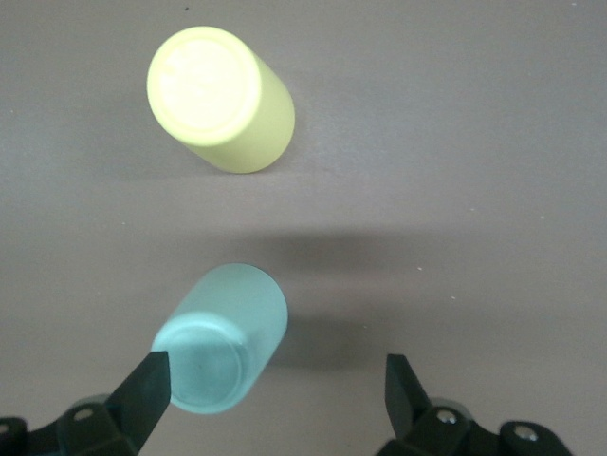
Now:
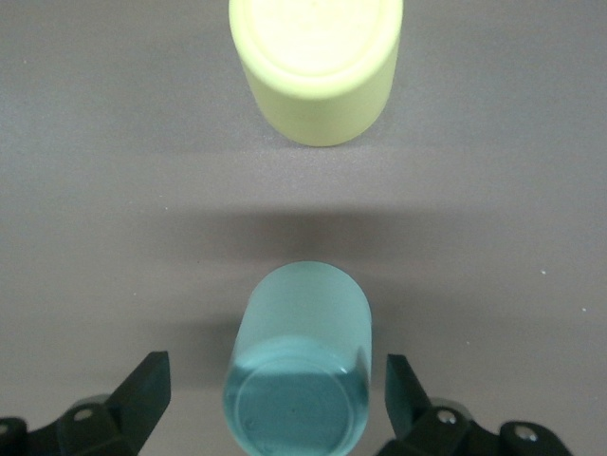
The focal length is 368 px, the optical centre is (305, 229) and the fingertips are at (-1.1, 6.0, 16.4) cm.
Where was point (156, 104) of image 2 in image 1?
[115, 141]
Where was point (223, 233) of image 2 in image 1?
[168, 242]
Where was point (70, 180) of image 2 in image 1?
[47, 202]
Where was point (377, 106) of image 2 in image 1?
[276, 144]
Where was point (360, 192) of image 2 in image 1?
[273, 208]
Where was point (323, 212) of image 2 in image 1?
[245, 224]
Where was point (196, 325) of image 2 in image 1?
[149, 316]
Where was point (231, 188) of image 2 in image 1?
[174, 207]
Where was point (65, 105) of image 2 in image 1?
[43, 144]
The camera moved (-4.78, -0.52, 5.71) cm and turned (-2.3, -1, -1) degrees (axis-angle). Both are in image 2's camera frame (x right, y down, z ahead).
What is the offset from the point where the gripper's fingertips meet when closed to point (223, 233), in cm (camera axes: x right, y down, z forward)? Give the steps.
Match in image 1: (168, 242)
Lens distortion: small
Without the rotation = (168, 242) rotated by (2.3, 1, 1) degrees = (175, 225)
Parallax in x = 175 - 223 = -48 px
Pixels from centre = 175 - 305 = -130 px
Depth = (focal length * move right - pixels from centre * move ahead) / parallax = (368 * (-4.78) - (-130) * 5.71) / (-48) = (-1759.04 - (-742.3)) / (-48) = -1016.74 / (-48) = 21.2 cm
Right of the camera = (x - centre x) * depth / focal length = (223 - 305) * 21.2 / 368 = -4.7 cm
Down from the camera = (y - centre y) * depth / focal length = (233 - 229) * 21.2 / 368 = 0.2 cm
Offset = (right, down, depth) - fingertips = (-4.7, 0.2, 21.2) - (-1.1, 6.0, 16.4) = (-3.6, -5.8, 4.8) cm
Is that point where the fingertips would close? no
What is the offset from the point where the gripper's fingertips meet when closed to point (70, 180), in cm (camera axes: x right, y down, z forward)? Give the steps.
Match in image 1: (47, 202)
Lens distortion: small, but there's too little parallax to triangulate reliably
Depth by eye ≈ 21.3 cm
Right of the camera ≈ -13.8 cm
Down from the camera ≈ -2.9 cm
Offset = (right, down, depth) - fingertips = (-13.8, -2.9, 21.3) - (-1.1, 6.0, 16.4) = (-12.7, -8.9, 4.9) cm
Is that point where the fingertips would close? no
